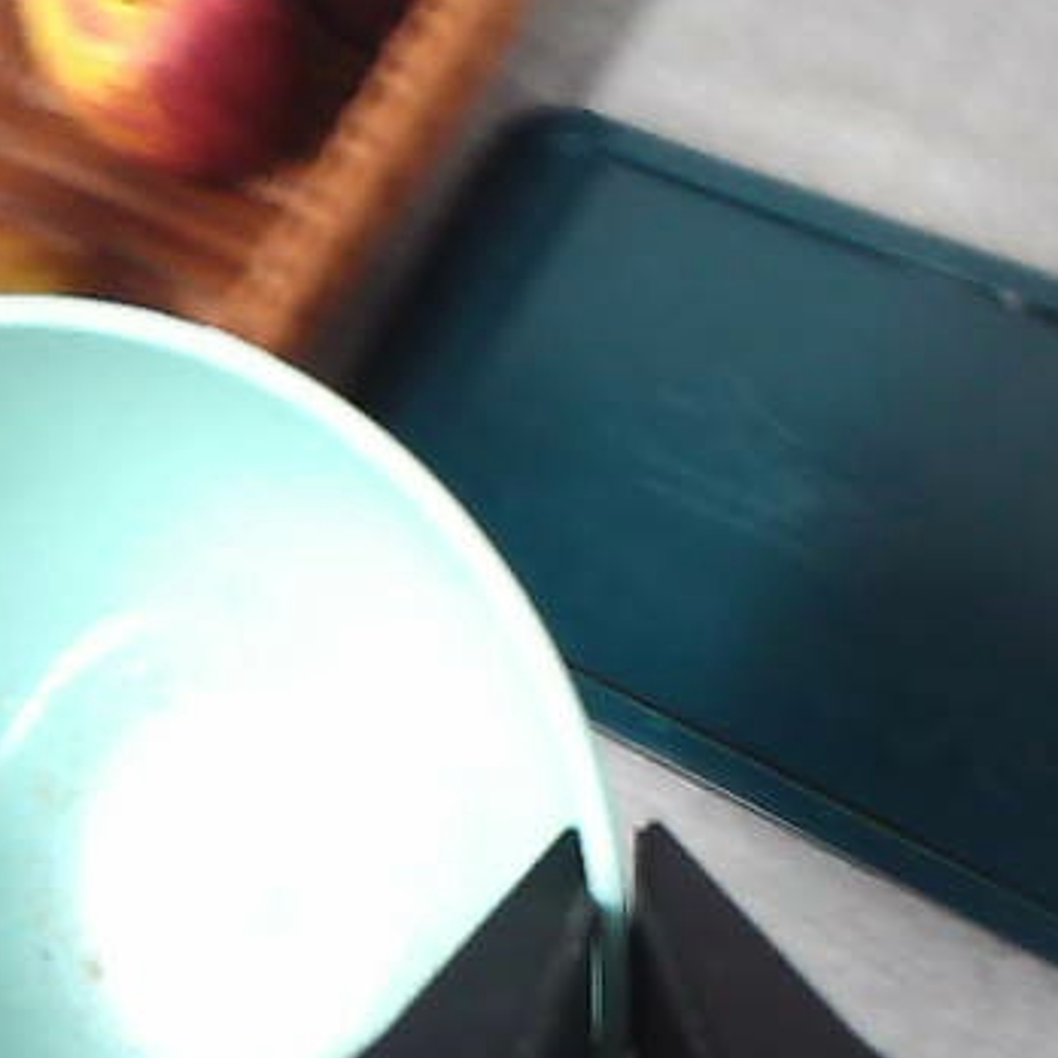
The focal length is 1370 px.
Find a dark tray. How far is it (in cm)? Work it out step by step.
Position in the image: (971, 560)
Edge pixels: (742, 796), (967, 250)
Size in pixels = sqrt((967 - 742)^2 + (796 - 250)^2) = 591 px
Real size: about 16.1 cm
Depth = focal length * real size / size in pixels = 1370 * 16.1 / 591 = 37.3 cm
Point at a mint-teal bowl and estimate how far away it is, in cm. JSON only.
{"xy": [92, 722], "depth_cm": 17.4}
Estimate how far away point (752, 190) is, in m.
0.40
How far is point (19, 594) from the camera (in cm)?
16.6
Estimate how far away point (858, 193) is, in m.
0.40
